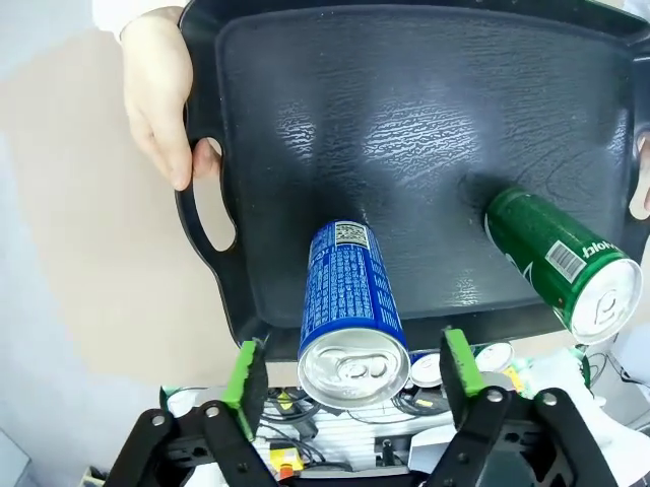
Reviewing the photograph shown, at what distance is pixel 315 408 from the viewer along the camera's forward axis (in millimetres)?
765

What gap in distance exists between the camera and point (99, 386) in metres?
1.94

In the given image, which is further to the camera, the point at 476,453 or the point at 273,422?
the point at 273,422

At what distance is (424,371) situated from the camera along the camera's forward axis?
391 millimetres

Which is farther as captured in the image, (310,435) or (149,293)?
(310,435)

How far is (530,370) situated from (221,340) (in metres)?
0.68

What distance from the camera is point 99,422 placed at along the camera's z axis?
212.3 centimetres

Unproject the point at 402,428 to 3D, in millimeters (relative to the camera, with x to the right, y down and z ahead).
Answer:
(201, 462, 848)

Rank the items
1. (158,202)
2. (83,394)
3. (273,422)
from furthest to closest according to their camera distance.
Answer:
(83,394), (273,422), (158,202)

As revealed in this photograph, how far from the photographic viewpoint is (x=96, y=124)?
16.17 inches

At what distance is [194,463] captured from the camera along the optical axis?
94mm

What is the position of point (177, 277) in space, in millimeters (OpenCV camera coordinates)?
(-214, 43, 508)

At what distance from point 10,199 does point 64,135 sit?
1.62 metres

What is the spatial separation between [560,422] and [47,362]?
9.038 ft

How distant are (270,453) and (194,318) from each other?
0.51 m

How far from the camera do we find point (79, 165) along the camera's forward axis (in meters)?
0.43

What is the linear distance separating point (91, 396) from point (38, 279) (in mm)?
910

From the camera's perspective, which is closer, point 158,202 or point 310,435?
point 158,202

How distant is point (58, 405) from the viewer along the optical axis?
6.866 ft

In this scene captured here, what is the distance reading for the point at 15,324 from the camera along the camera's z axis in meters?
1.78

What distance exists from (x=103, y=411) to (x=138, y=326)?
7.172ft

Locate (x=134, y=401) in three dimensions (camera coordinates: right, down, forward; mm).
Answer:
(-1197, 970, 1974)

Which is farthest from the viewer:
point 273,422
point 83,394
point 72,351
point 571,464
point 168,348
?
point 83,394
